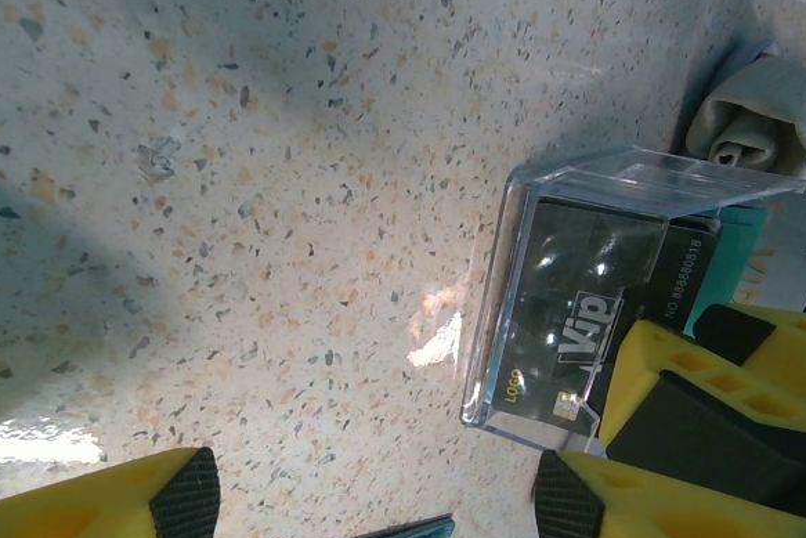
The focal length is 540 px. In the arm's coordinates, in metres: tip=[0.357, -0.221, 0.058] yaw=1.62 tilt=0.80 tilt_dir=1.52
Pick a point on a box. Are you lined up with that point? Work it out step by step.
Box: pixel (592, 307)
Spot straight below the gripper: (229, 355)
Gap right in the picture ≈ 0.111 m
Gap up in the picture ≈ -0.023 m (as if seen from straight overhead; perspective puts the point's pixel above the landing spot)
Picture right, in the arm's axes = (cos(yaw), sin(yaw)) = (cos(1.62), sin(1.62)) = (-0.049, 0.999)
Picture up, in the arm's axes = (-sin(yaw), cos(yaw)) = (-0.999, -0.049)
Move = gap right · picture right + gap up · picture up = 0.111 · (-0.049, 0.999) + (-0.023) · (-0.999, -0.049) = (0.018, 0.112) m
Goal = tip + move = (0.357, -0.221) + (0.018, 0.112) = (0.375, -0.109) m
Distance to move = √(0.018² + 0.112²) = 0.113 m
Lined up (within 0.02 m)? 0.113 ≥ 0.02, so no
